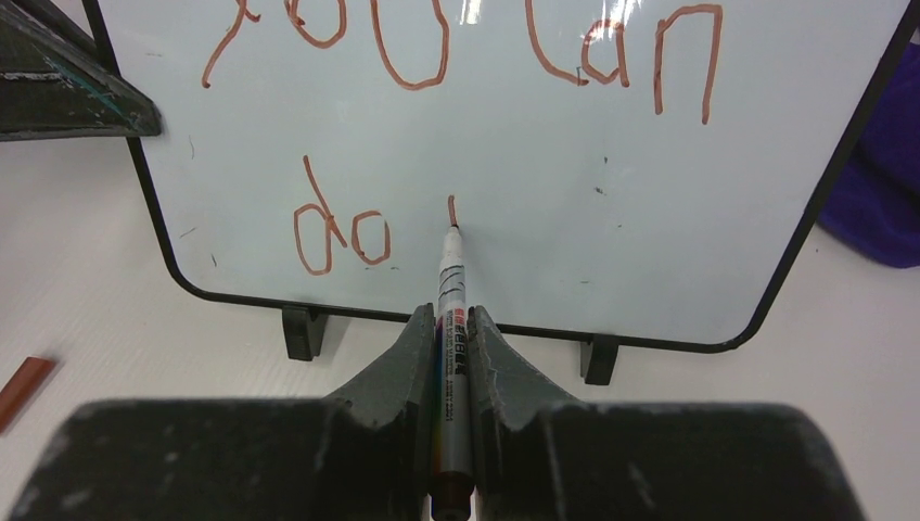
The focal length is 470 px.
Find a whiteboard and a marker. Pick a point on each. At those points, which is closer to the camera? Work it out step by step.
Whiteboard: pixel (630, 179), depth: about 20.0 cm
Marker: pixel (451, 447), depth: about 9.1 cm
Compare the depths: 9.1 < 20.0
Closer to the camera: marker
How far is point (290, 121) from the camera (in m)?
0.20
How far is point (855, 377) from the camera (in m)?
0.27
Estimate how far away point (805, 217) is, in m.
0.20
